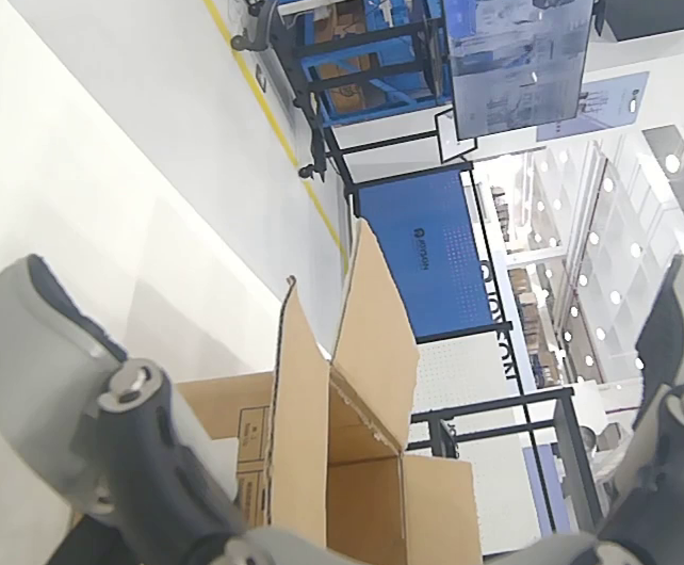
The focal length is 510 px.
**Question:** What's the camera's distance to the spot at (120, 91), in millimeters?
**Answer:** 1579

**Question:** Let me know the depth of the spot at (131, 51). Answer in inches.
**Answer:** 65.2

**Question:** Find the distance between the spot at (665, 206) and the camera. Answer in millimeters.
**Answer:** 4867

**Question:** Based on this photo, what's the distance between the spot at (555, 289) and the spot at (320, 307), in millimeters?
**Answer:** 3960

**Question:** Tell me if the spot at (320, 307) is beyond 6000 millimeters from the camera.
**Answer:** no

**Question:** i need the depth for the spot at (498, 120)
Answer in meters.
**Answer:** 3.205

